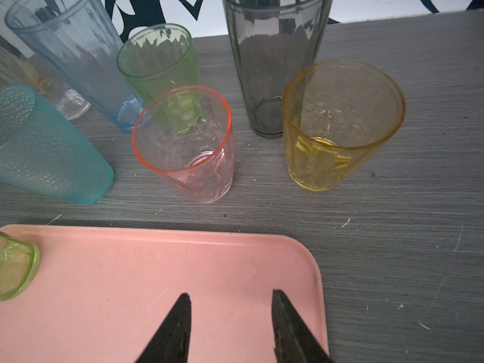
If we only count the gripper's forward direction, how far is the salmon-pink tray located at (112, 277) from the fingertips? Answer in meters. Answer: I'd say 0.087 m.
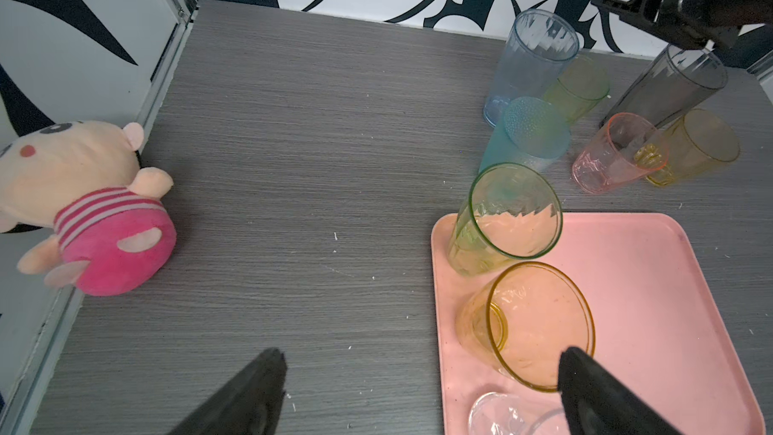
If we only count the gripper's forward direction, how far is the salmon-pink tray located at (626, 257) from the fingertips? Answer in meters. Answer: I'd say 0.262 m.
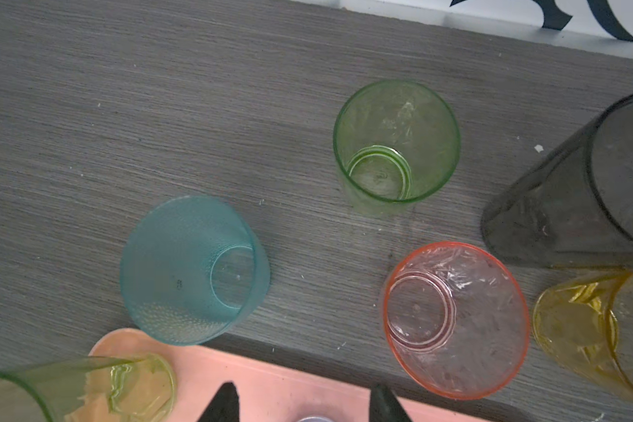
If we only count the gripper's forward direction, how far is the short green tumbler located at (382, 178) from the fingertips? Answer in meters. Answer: I'd say 0.225 m.
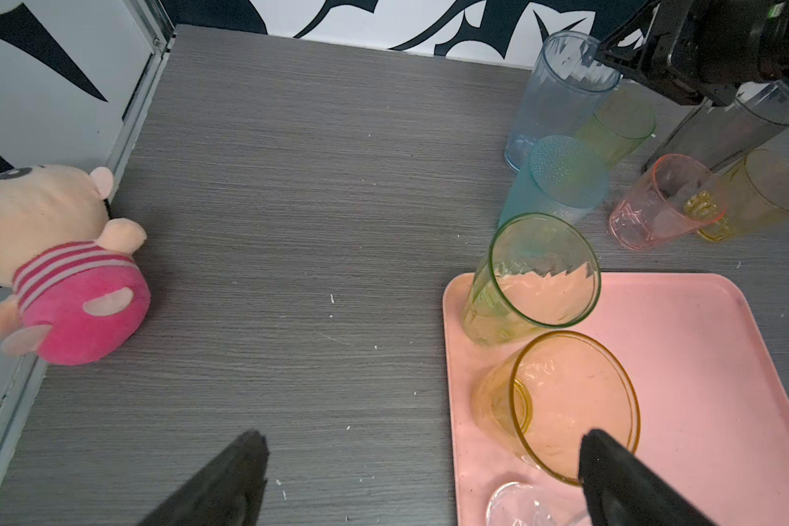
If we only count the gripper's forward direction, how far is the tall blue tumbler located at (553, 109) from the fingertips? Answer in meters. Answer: I'd say 0.316 m.
